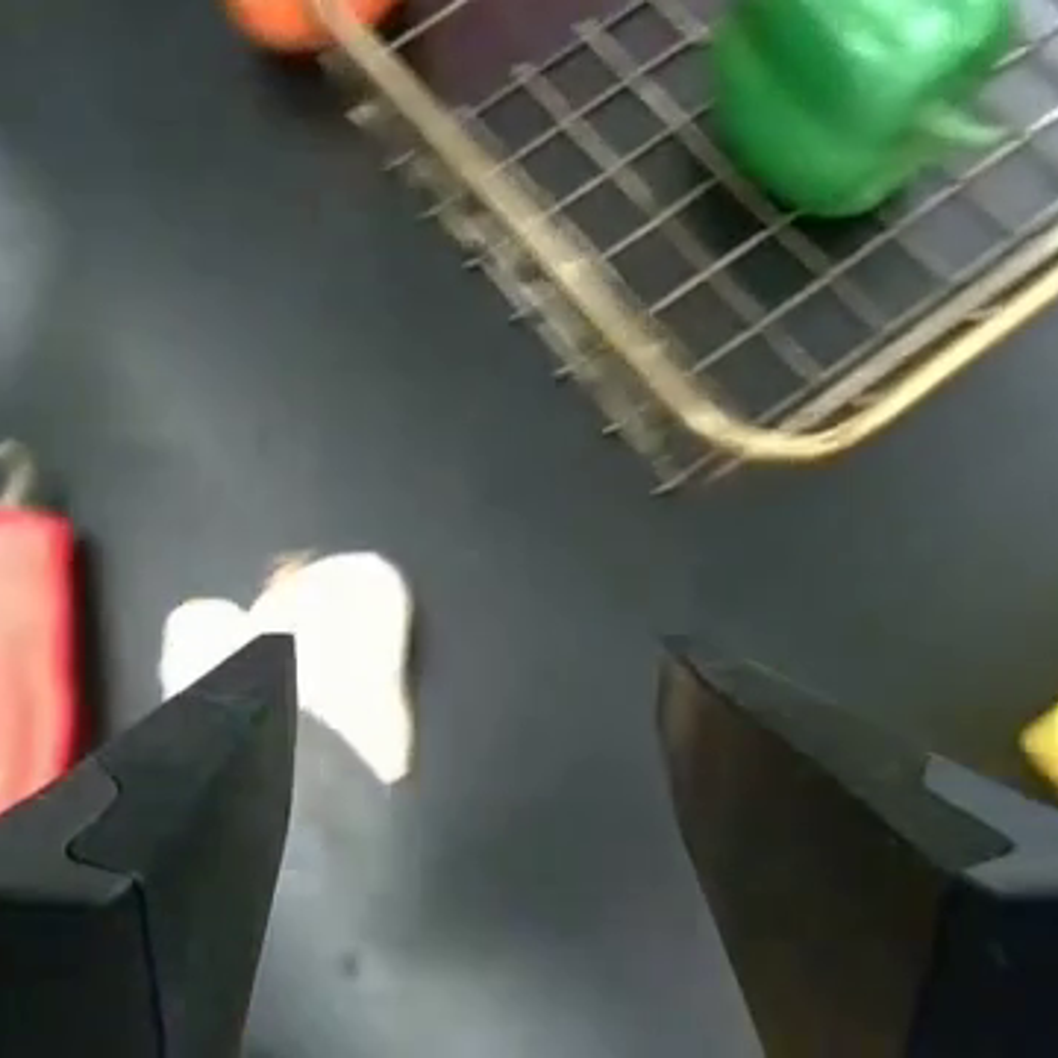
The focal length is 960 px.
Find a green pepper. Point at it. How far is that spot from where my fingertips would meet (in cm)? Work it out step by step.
Where the fingertips would meet: at (502, 686), depth ~ 10.9 cm
Green pepper: at (847, 74), depth ~ 25.8 cm
Ahead = object depth - fingertip depth = 25.8 - 10.9 = 14.9 cm
Right of the fingertips ~ 10.9 cm
Down from the fingertips ~ -14.0 cm
Straight-line distance = sqrt(ahead**2 + right**2 + down**2) = sqrt(14.9**2 + 10.9**2 + (-14.0)**2) = 23.2 cm
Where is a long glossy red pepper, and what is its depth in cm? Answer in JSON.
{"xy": [7, 621], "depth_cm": 28.0}
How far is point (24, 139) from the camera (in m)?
0.368
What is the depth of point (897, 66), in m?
0.253
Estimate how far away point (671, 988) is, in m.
0.259
